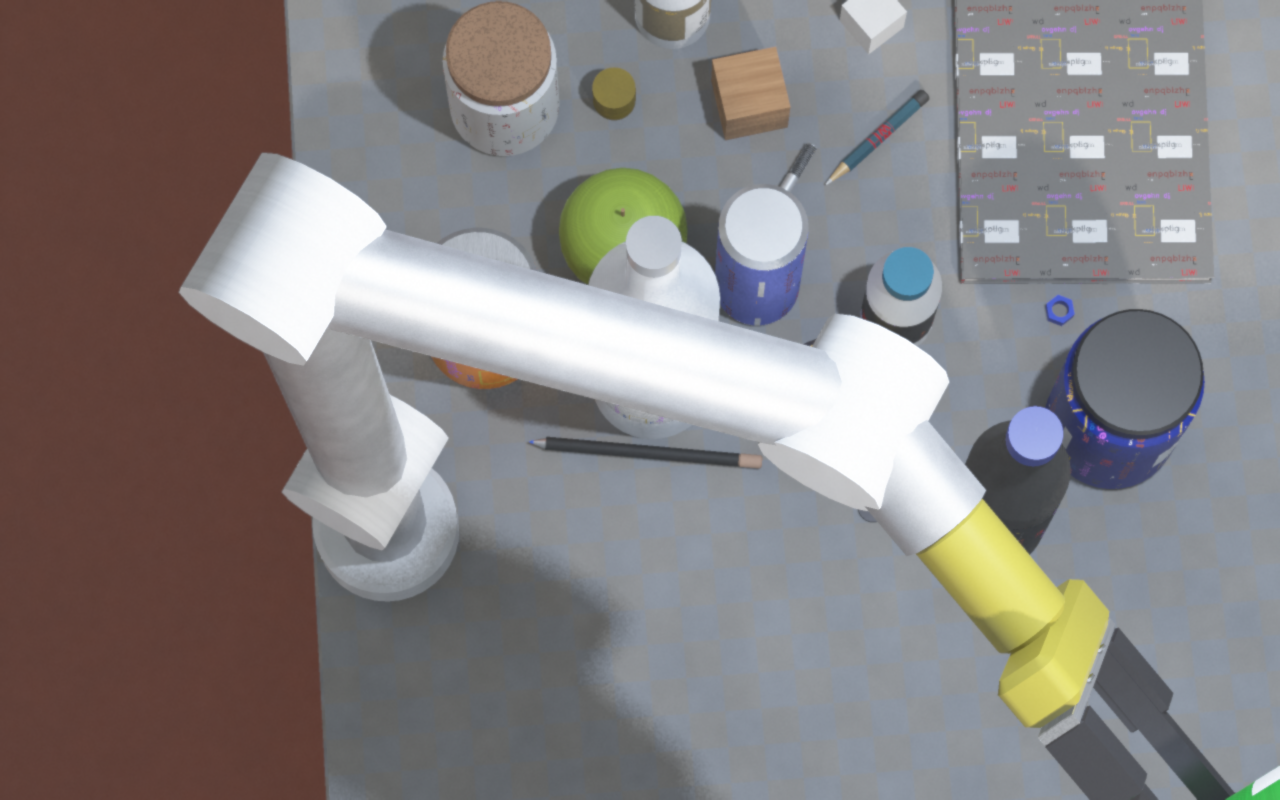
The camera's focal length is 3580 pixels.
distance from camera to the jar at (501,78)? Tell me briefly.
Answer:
Roughly 2.16 m from the viewpoint.
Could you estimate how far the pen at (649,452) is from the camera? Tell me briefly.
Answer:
Roughly 2.20 m.
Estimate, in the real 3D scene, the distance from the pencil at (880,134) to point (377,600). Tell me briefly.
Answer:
Approximately 0.43 m.
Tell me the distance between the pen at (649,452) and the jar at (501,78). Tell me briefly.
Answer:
About 0.25 m apart.
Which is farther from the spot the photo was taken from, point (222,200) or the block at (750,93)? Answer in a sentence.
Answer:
Point (222,200) sits farther back.
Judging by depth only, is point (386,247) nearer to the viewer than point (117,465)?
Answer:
yes
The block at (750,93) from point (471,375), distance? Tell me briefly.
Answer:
Best guess: 0.25 m.
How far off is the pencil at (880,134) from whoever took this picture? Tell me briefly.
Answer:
2.25 m or so.
